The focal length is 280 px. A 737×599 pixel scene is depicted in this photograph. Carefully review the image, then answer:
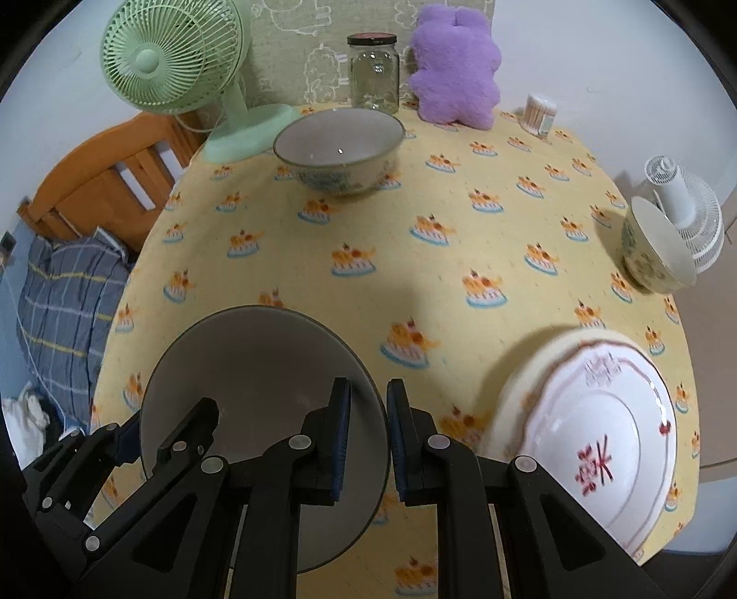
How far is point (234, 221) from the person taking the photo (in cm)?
27.4

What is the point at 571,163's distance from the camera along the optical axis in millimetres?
315

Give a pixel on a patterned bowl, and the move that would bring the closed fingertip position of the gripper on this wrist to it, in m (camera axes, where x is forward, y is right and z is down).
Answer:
[338, 148], offset (0.141, -0.032, -0.219)

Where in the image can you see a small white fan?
[687,217]

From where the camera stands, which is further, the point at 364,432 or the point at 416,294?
the point at 416,294

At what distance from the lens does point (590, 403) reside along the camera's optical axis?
15.0cm

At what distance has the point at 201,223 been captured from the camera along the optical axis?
27.8cm

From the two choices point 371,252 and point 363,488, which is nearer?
point 363,488

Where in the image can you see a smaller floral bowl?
(654, 249)

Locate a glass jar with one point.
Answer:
(373, 74)

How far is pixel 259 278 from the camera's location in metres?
0.240

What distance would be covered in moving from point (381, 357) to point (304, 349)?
0.086m

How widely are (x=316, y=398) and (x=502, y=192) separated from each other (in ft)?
0.965

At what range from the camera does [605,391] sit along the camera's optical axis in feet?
0.491

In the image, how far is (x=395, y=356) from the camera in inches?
8.04

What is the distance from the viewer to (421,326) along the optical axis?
21.4cm

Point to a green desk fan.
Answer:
(184, 60)

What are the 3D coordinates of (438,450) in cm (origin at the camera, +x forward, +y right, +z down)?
(7.3, 2.1, 3.8)

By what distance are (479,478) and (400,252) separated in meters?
0.208

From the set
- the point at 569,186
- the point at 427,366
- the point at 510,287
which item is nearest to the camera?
the point at 427,366

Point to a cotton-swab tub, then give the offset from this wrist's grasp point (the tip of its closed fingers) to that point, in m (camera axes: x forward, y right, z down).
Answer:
(539,113), offset (0.180, 0.281, -0.367)

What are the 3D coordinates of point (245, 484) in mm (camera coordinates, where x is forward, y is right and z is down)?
(65, -34, 47)

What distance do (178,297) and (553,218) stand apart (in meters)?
0.413
